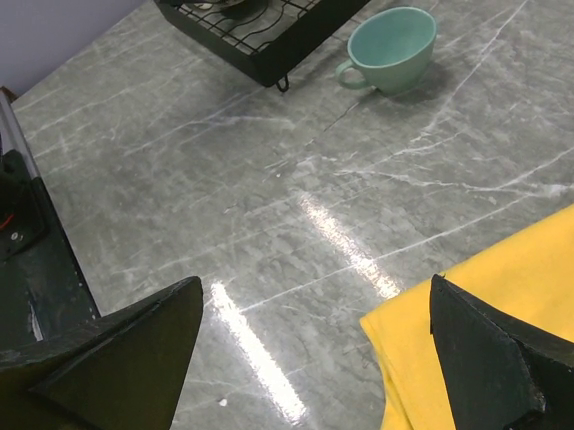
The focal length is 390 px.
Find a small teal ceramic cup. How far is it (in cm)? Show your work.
Location: (390, 47)
Edge pixels: (351, 36), (427, 65)
Apparent size = √((427 − 351)² + (65 − 36)²) = 81 px
Real size ≈ 8.9 cm
Distance from the camera = focal length × real size ÷ apparent size = 390 × 8.9 ÷ 81 = 42.9 cm
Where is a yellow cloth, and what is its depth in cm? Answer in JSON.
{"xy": [565, 275], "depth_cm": 29.9}
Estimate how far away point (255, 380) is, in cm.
36.0
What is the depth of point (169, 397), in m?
0.12
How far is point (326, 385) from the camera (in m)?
0.34
